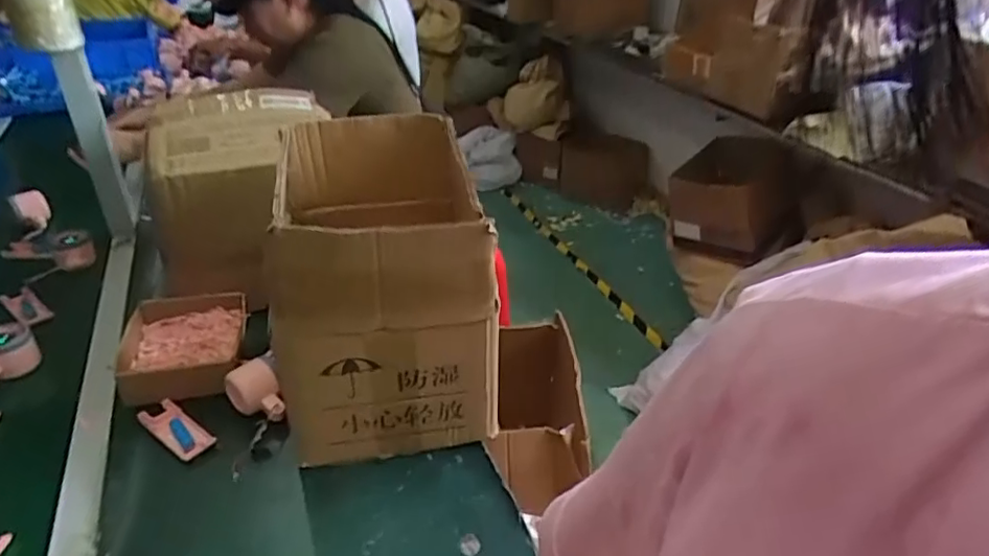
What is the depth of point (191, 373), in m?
0.79
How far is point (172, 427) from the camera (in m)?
0.72
